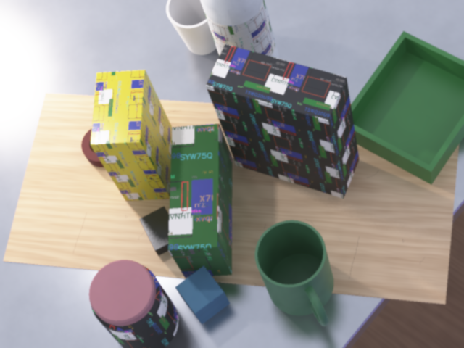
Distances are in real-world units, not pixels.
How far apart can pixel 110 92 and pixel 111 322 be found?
0.900 ft

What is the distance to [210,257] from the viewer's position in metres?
1.349

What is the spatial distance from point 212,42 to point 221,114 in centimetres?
21.9

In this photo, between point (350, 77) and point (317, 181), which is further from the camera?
point (350, 77)

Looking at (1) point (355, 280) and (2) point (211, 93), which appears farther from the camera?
(1) point (355, 280)

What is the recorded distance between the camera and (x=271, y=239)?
1330 mm

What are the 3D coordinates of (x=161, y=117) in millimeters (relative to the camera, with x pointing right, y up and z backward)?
(-89, 72, -1428)

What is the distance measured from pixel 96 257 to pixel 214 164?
208 millimetres

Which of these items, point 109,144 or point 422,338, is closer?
point 109,144

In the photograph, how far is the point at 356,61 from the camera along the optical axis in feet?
4.930

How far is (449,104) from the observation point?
1.449 m

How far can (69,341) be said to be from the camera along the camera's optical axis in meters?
1.405

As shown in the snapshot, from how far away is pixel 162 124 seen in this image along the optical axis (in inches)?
56.47

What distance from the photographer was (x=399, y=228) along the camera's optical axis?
1393 millimetres

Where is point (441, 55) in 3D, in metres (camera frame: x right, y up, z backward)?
(0.266, 0.150, -1.441)

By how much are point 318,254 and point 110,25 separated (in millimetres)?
466

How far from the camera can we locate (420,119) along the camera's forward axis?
1446 mm
